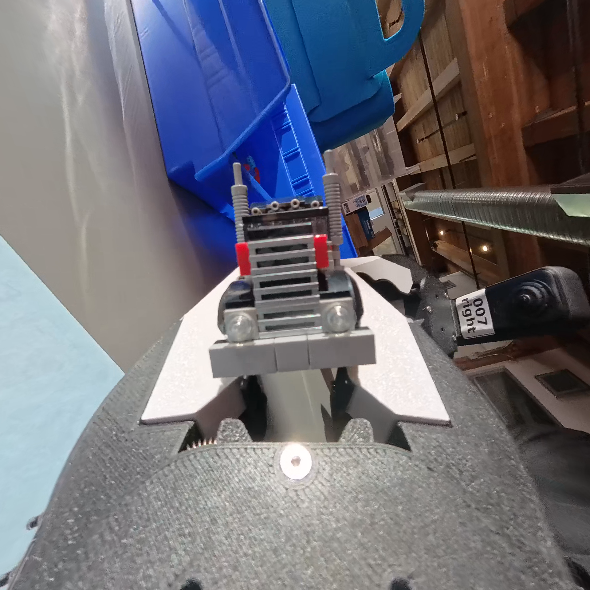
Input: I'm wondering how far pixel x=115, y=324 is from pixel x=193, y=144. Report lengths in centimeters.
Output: About 12.8 centimeters
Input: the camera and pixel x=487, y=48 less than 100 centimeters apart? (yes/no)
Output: No
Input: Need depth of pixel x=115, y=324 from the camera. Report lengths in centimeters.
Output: About 10.6 centimeters
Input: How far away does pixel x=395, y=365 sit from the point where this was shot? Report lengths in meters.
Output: About 0.076 meters
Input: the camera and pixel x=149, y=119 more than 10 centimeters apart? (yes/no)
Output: Yes
